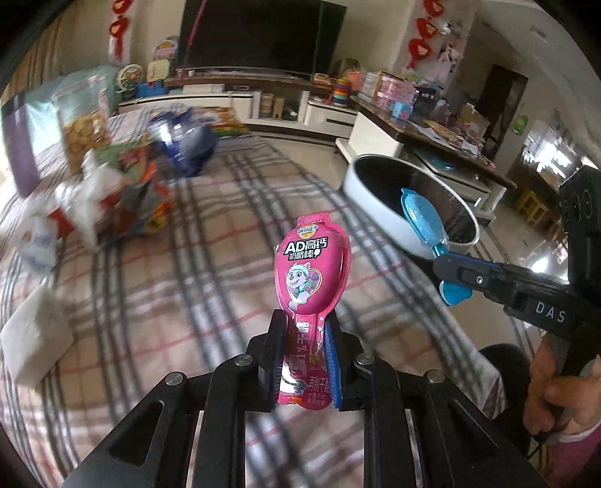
Question: Camera distance of pixel (x=215, y=327)? Measure in mm.
Answer: 134

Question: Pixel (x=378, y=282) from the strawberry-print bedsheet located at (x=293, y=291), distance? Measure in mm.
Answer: not found

Question: Can you tell how far the blue wrapper located at (x=423, y=220) is from the camera? Measure in mm.
Answer: 154

Question: Find a pink spoon-shaped snack wrapper. Give the pixel, then the depth in mm.
Answer: (x=310, y=270), 112 mm

Question: How much distance separates the camera from the dark blue bag? Measure in mm.
Answer: 196

